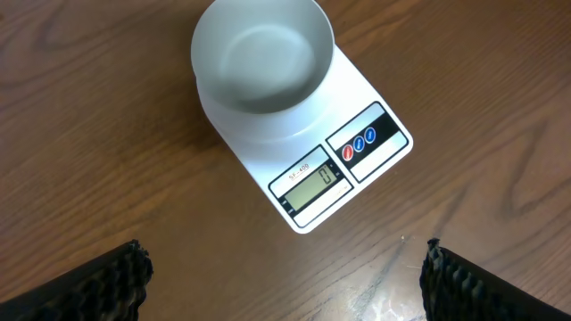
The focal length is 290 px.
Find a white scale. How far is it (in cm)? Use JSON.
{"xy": [318, 157], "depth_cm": 28.6}
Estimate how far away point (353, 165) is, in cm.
28.7
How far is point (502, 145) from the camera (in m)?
0.30
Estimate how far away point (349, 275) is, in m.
0.29
